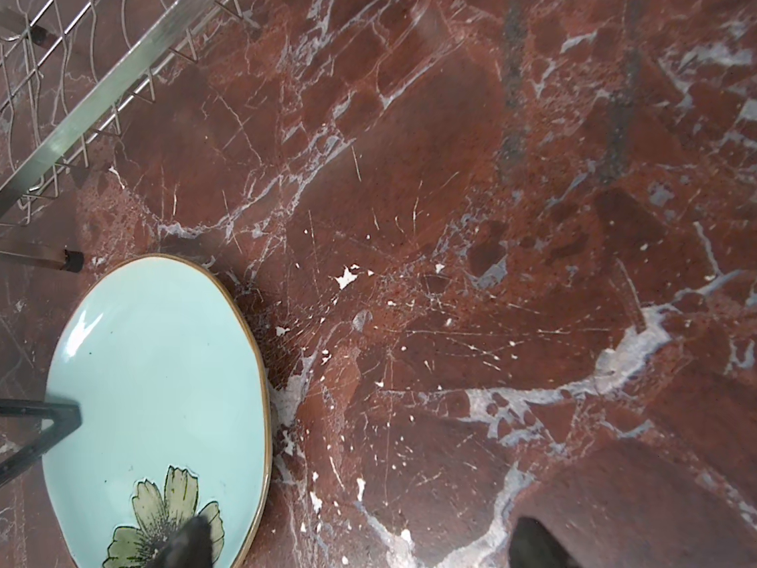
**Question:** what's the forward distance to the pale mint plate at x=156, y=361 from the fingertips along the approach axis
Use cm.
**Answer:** 18.7 cm

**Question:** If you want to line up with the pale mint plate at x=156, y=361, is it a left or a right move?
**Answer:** left

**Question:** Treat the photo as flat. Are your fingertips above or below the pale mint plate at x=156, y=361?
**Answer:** below

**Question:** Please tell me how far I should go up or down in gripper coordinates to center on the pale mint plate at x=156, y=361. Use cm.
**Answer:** 9.4 cm down

